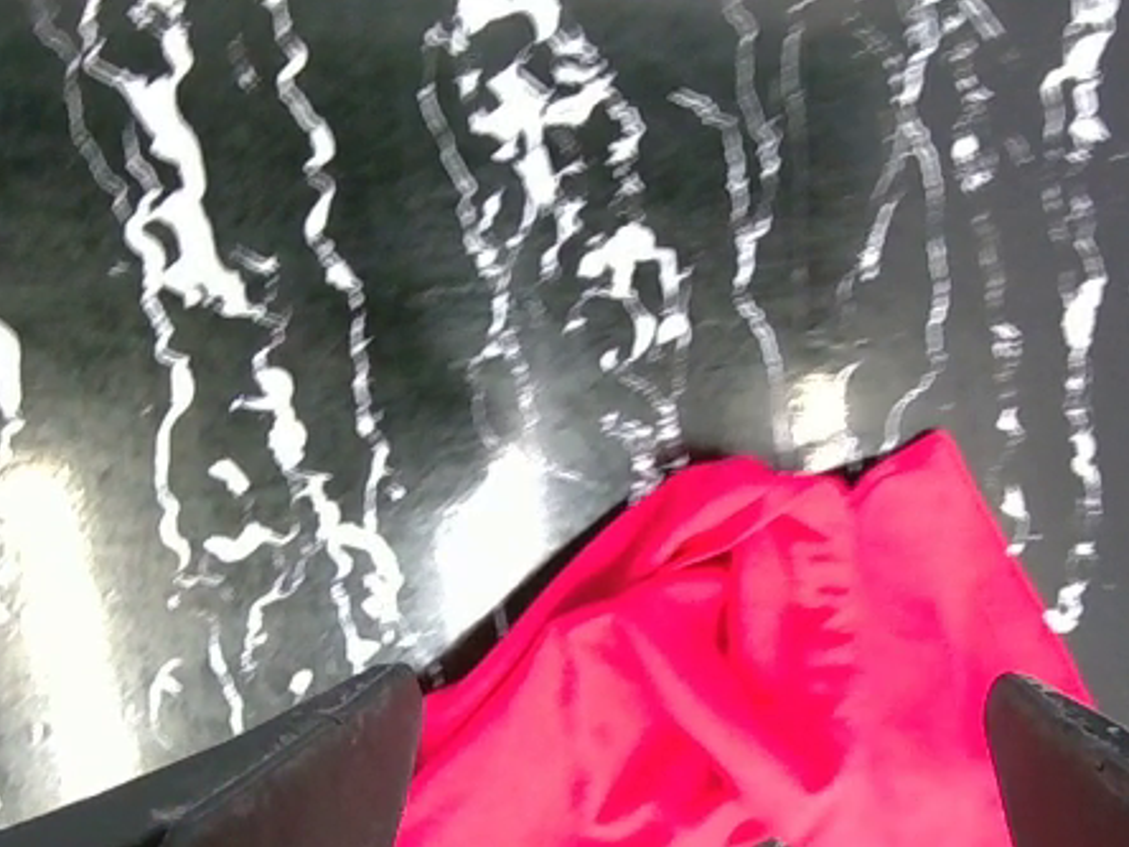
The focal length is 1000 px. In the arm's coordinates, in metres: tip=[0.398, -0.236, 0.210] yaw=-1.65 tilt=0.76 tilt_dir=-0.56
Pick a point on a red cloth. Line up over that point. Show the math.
Red cloth: pixel (766, 660)
Going straight down, the gripper lands at: (469, 504)
Offset right in the image ≈ 0.093 m
Offset up in the image ≈ -0.054 m
Image right, in the arm's axes = (cos(yaw), sin(yaw)) = (cos(-1.65), sin(-1.65)) = (-0.079, -0.997)
Image up, in the arm's axes = (-sin(yaw), cos(yaw)) = (0.997, -0.079)
Move = offset right × image right + offset up × image up = 0.093 × (-0.079, -0.997) + (-0.054) × (0.997, -0.079) = (-0.061, -0.088) m
Goal = tip + move = (0.398, -0.236) + (-0.061, -0.088) = (0.337, -0.324) m
Length of the move = √((-0.061)² + (-0.088)²) = 0.107 m
Lined up before moving (within 0.02 m)? 0.107 ≥ 0.02, so no
